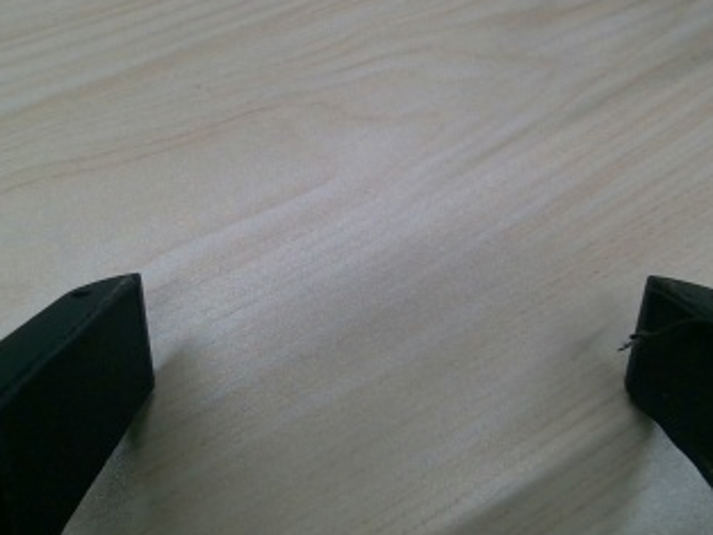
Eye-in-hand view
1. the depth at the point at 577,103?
about 13.6 cm
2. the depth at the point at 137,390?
about 9.1 cm
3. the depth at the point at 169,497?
about 9.3 cm
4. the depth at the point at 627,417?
about 10.1 cm
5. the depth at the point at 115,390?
about 7.6 cm
